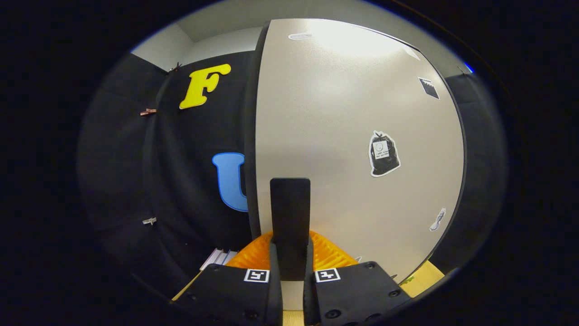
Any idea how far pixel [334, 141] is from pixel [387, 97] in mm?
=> 114
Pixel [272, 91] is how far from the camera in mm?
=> 149
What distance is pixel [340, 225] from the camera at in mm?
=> 165
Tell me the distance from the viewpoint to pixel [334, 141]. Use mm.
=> 156
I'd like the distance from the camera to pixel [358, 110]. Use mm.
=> 152
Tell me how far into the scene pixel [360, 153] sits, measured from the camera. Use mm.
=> 158
